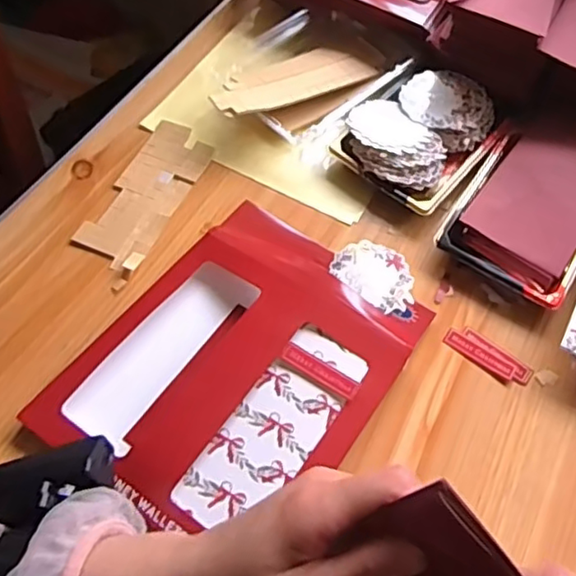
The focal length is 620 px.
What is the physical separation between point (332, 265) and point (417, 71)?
21.9cm

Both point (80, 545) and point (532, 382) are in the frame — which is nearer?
point (80, 545)

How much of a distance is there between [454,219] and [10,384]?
1.183 ft

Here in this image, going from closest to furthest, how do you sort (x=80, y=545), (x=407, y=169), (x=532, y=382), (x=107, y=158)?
(x=80, y=545), (x=532, y=382), (x=407, y=169), (x=107, y=158)

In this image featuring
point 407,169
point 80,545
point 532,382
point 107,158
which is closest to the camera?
point 80,545

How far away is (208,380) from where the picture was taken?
0.45 metres

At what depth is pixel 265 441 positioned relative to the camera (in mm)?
434

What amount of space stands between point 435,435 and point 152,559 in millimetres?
208

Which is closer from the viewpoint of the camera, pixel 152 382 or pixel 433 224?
pixel 152 382

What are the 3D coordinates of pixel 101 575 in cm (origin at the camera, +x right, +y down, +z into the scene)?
(-8.7, 13.7, 33.0)

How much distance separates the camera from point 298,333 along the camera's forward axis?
461 millimetres

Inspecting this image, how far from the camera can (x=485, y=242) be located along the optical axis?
509mm

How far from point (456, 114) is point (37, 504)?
43.8 centimetres

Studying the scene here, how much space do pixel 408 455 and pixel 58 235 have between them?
334 mm

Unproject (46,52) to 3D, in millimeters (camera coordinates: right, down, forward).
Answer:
(-444, -449, 1203)

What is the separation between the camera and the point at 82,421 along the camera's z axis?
454 millimetres

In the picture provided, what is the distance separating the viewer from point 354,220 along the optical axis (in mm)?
534

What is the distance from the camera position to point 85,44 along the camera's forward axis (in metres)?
1.21

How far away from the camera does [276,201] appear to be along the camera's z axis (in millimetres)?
549

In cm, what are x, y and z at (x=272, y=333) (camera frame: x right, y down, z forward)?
(-0.8, 3.1, 46.1)

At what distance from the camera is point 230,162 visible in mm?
568

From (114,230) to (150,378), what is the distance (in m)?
0.14

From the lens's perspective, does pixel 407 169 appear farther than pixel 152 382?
Yes
